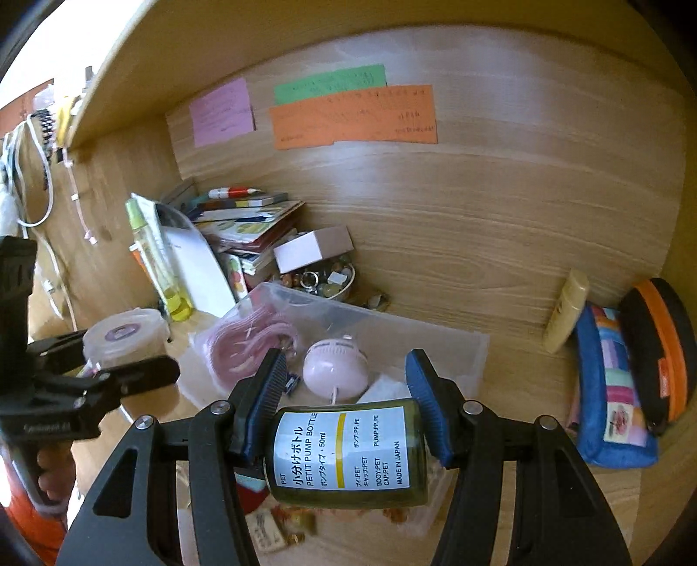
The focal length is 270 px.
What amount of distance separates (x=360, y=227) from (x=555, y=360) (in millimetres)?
299

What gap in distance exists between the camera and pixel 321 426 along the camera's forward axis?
0.081 meters

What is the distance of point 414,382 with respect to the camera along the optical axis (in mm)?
101

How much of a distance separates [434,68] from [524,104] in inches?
3.66

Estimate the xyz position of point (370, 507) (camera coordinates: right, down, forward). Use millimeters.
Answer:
(9, 75, 70)

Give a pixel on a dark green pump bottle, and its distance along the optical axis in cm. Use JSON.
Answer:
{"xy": [349, 453], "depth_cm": 7.3}

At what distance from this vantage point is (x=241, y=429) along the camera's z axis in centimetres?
7.0

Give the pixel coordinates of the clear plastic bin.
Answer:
(436, 348)

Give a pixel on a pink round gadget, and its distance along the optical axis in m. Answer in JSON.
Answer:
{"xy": [336, 365], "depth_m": 0.224}

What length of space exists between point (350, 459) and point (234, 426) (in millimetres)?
37

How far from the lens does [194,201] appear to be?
1.311 ft

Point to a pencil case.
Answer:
(610,383)

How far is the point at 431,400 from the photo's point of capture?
82 mm

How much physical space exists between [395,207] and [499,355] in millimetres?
212

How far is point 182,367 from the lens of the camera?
8.93 inches

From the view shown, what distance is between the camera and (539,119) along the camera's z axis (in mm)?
165

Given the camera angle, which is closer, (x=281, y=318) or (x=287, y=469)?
(x=287, y=469)

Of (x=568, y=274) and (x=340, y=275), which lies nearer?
(x=568, y=274)

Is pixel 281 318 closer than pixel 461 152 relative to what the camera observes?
No

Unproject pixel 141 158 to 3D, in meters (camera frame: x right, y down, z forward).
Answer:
(-0.367, -0.239, 0.341)

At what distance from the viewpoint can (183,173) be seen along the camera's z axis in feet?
1.391
